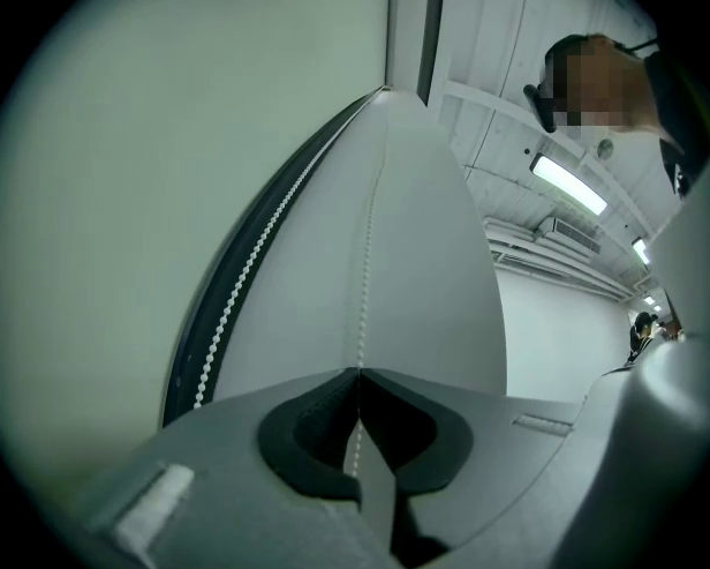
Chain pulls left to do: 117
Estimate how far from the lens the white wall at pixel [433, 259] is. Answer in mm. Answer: ~152 mm.
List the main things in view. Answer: Gripper, beaded chain, pale panels, ceiling lights, person with blurred face
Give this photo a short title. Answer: Gripper beside a beaded chain
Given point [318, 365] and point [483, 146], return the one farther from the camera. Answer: Point [483, 146].
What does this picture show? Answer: A fisheye view shows a grey and black gripper by a white beaded chain and pale panels, with a person and a lit white ceiling on the right.
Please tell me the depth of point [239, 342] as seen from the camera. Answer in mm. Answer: ~121 mm.
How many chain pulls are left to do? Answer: There are 117 chain pulls left to do.
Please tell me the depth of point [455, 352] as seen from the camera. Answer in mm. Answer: ~120 mm.
